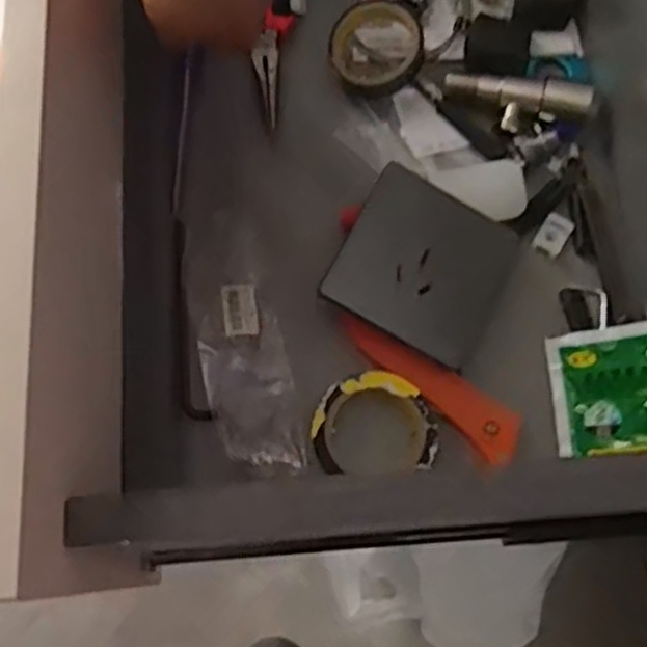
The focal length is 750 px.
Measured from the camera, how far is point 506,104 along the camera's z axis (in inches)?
17.95

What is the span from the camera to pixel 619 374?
0.408 metres

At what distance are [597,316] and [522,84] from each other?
145mm

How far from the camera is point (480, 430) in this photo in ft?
1.307

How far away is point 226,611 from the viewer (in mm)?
638

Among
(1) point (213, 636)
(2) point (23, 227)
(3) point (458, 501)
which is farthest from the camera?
(1) point (213, 636)

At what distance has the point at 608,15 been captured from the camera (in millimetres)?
458

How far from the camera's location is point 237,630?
63.4cm

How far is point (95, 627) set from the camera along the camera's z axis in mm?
635

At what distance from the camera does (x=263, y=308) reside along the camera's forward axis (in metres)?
0.432

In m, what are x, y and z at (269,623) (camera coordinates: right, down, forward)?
(-0.046, 0.253, 0.639)

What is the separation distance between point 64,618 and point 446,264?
45.8 centimetres

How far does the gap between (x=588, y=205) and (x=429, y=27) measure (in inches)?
6.25

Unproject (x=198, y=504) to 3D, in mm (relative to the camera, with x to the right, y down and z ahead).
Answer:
(-44, 64, 267)

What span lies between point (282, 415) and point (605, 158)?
25.6 centimetres

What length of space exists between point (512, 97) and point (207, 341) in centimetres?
23.4

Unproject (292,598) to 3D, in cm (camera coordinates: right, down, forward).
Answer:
(-2.7, 23.3, 64.3)

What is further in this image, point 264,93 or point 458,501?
point 264,93

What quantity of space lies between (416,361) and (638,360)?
114mm

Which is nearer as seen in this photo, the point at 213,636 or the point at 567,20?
the point at 567,20

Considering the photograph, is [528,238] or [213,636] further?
[213,636]

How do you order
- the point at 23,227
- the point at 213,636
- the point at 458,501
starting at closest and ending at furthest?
the point at 23,227 < the point at 458,501 < the point at 213,636

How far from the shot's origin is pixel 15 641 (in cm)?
62.5
